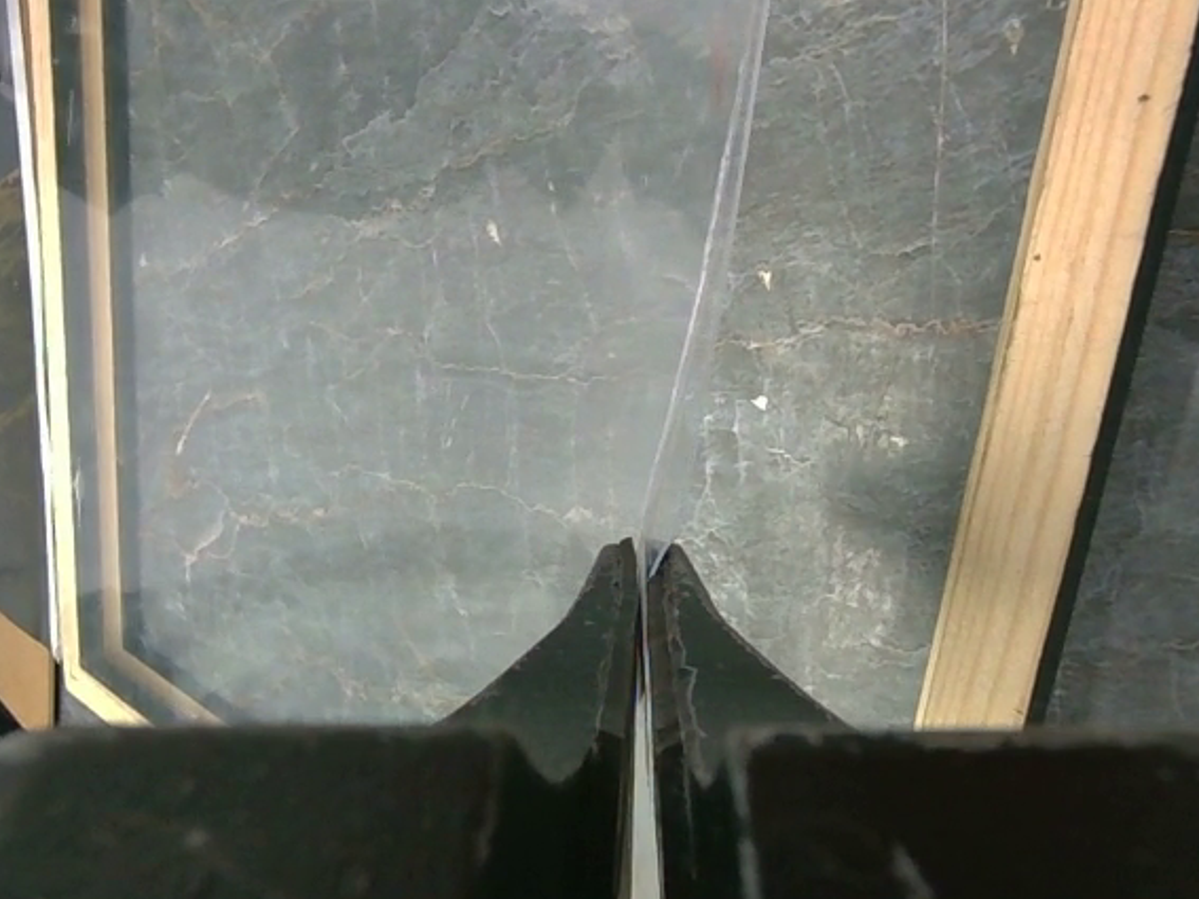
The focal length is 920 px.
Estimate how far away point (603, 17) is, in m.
0.188
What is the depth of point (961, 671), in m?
0.160
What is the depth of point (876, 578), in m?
0.172
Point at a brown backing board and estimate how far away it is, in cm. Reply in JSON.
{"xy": [1142, 3], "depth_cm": 12.6}
